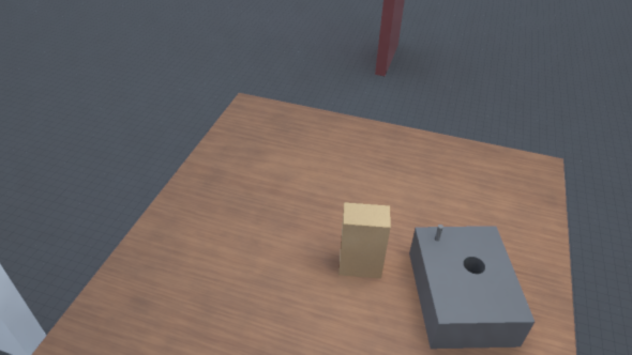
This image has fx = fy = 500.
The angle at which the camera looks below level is 43°.
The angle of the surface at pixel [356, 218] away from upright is 89°.
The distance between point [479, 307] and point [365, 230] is 19.3 cm.
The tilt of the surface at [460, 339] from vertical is 0°.
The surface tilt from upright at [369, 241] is 0°.
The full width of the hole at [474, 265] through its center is 3.3 cm.
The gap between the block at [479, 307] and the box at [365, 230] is 5.0 cm.
